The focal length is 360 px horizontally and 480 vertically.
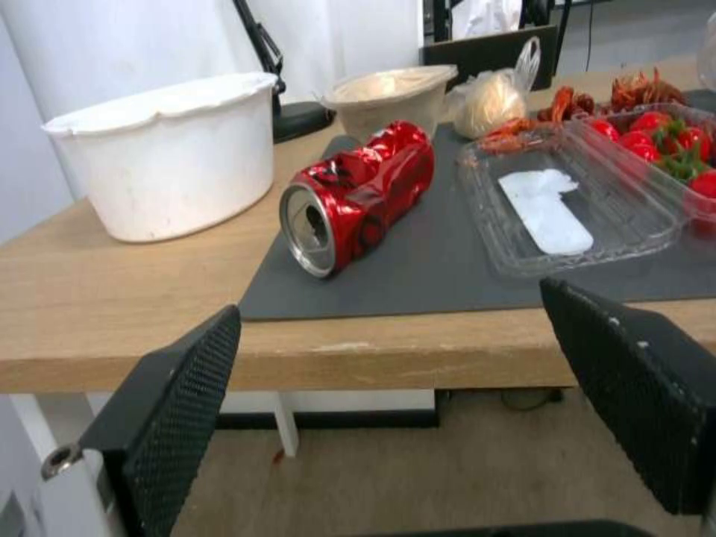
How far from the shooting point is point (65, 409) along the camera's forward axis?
34.9 cm

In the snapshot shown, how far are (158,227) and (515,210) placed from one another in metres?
0.333

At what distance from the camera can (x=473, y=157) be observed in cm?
38.2

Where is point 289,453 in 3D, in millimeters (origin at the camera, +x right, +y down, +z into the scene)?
(-210, 416, 1108)

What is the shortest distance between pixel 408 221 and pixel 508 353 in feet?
0.461

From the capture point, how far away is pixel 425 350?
207 mm

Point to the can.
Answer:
(359, 195)

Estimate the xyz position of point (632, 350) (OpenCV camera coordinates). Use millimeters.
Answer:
(59, 13, 77)

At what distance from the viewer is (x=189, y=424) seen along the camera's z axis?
0.285ft

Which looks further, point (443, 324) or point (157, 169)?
point (157, 169)

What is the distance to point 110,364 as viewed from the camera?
10.00 inches

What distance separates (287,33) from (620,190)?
67.9 centimetres

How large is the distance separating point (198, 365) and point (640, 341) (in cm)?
10.2

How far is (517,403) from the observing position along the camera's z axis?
1139mm

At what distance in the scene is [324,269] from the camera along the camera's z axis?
261 mm

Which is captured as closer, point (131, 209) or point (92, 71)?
point (131, 209)

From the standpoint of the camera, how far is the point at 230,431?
3.983 ft
